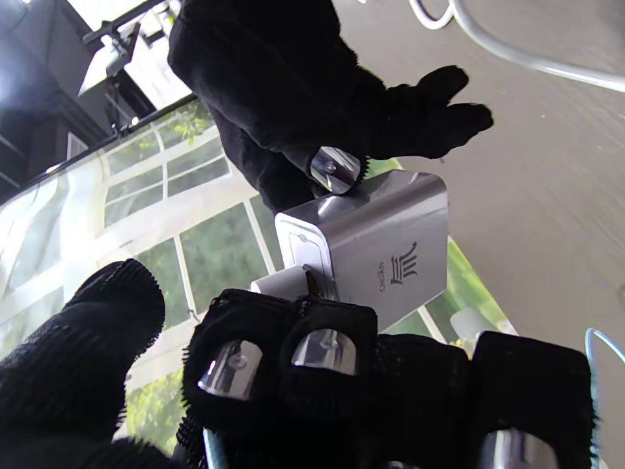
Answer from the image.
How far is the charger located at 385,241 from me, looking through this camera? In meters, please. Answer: Roughly 0.131 m.
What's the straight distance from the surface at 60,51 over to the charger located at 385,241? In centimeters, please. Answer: roughly 423.9 cm
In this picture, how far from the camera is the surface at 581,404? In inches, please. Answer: I'd estimate 2.3 in.
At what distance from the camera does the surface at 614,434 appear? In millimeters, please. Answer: Roughly 312 mm from the viewpoint.
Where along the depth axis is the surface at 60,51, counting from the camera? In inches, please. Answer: Roughly 128.4 in from the viewpoint.
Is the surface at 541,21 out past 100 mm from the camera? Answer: yep
